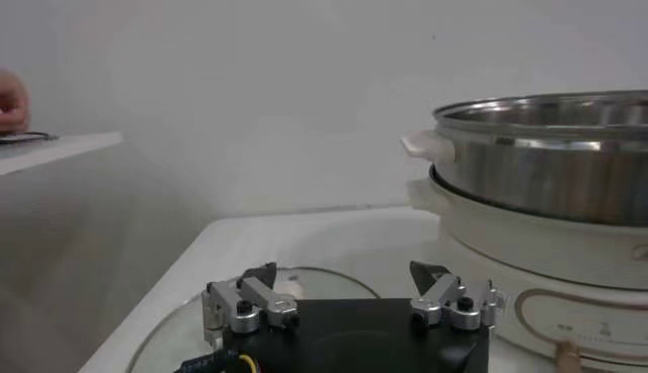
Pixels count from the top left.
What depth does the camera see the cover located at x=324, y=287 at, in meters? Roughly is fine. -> roughly 0.45 m
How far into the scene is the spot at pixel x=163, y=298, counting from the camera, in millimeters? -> roughly 465 mm
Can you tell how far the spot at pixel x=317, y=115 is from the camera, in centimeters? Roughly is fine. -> roughly 66 cm
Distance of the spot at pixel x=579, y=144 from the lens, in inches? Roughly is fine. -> roughly 9 in
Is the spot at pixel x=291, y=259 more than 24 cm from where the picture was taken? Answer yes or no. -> yes
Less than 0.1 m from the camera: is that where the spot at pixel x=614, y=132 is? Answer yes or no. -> no
